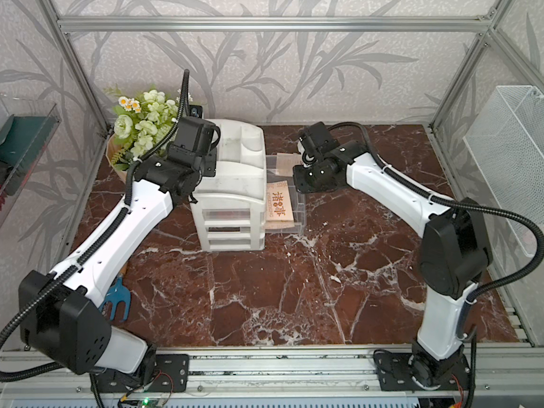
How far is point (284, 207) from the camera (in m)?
0.932
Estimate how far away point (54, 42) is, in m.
0.976
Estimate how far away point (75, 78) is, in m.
1.072
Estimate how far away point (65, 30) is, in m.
0.953
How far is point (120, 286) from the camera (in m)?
0.870
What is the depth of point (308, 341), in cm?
79.7
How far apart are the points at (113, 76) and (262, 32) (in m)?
0.498
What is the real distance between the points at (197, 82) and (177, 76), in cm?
6.6
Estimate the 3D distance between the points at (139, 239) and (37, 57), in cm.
68.3
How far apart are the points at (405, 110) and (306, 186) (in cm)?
62.7
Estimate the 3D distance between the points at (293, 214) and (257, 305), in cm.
23.9
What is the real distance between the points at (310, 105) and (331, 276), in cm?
58.7
